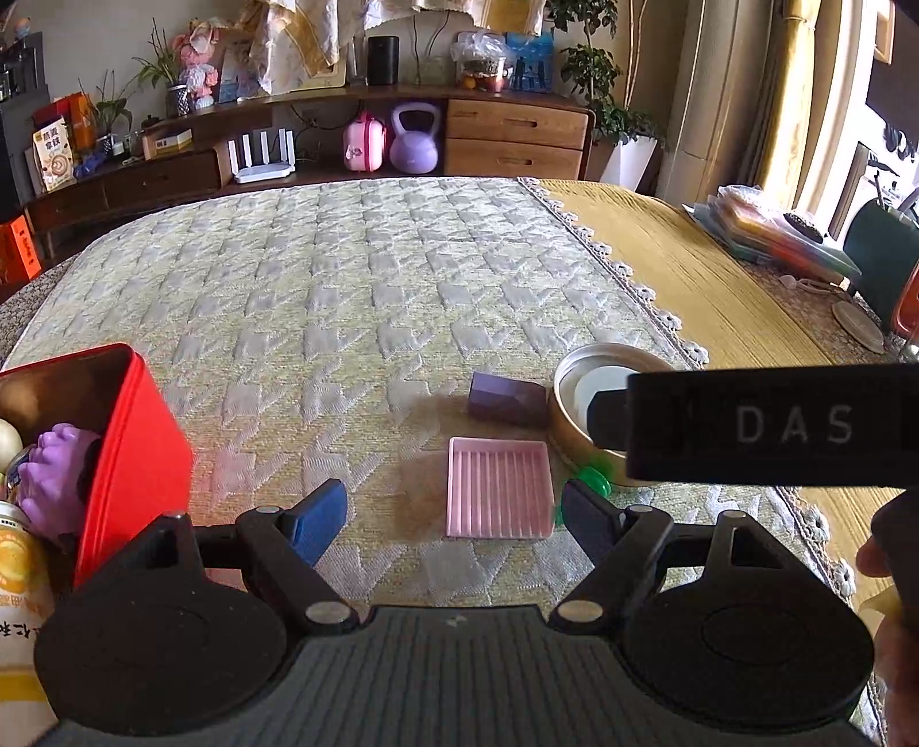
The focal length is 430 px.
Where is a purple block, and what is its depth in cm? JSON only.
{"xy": [506, 397], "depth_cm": 19.6}
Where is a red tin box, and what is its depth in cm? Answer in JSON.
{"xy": [135, 443], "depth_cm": 12.1}
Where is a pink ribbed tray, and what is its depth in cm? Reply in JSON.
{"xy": [497, 487], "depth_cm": 17.2}
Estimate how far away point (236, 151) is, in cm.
133.1
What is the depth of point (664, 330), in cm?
27.0
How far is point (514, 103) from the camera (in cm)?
123.2
